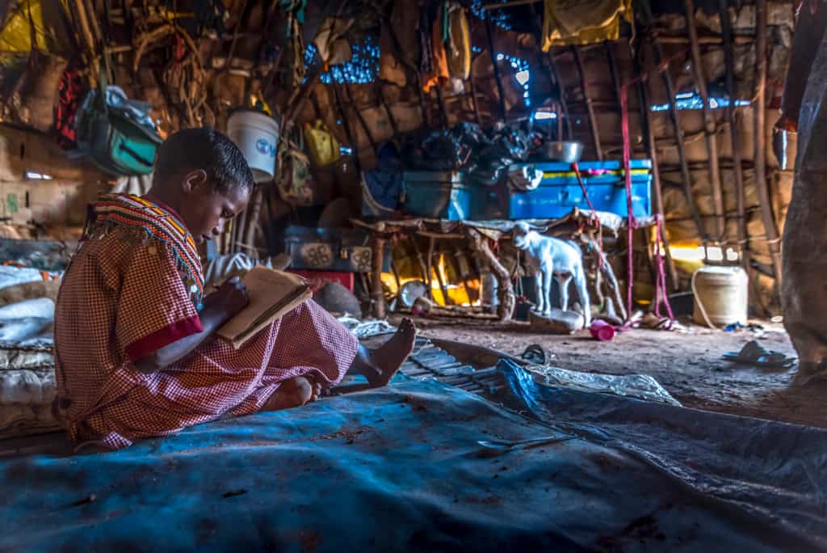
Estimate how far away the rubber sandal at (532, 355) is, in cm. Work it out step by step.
Endpoints: (520, 355), (548, 355)
Physical size ≈ 17.9 cm
Apparent size = 548 - 520 = 28 px
Focal length ≈ 440 px
Distance = focal length × physical size / apparent size = 440 × 17.9 / 28 = 281.3 cm
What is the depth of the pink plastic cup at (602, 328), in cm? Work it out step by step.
Endpoints: (588, 330), (615, 330)
Physical size ≈ 28.5 cm
Apparent size = 615 - 588 = 27 px
Distance = focal length × physical size / apparent size = 440 × 28.5 / 27 = 464.4 cm
